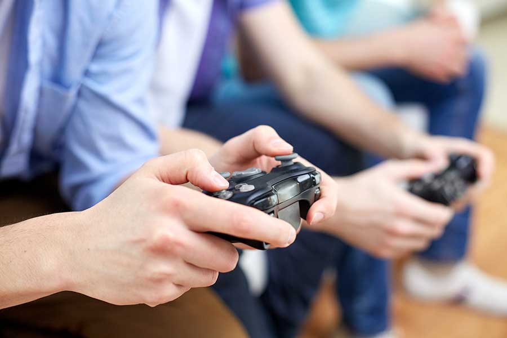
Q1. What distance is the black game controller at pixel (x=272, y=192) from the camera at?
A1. 63.1 centimetres

